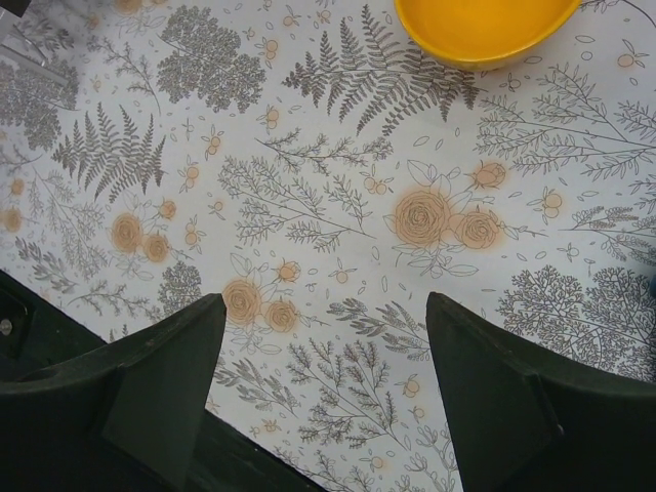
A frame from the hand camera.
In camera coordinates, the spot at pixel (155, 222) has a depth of 38.7 cm.
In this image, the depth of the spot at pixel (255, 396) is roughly 35.1 cm.
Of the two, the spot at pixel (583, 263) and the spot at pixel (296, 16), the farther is the spot at pixel (296, 16).
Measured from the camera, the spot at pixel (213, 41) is 36.2 cm away.
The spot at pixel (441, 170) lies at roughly 29.4 cm from the camera.
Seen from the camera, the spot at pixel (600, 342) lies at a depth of 26.1 cm.
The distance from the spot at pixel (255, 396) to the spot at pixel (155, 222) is 18.9 cm.
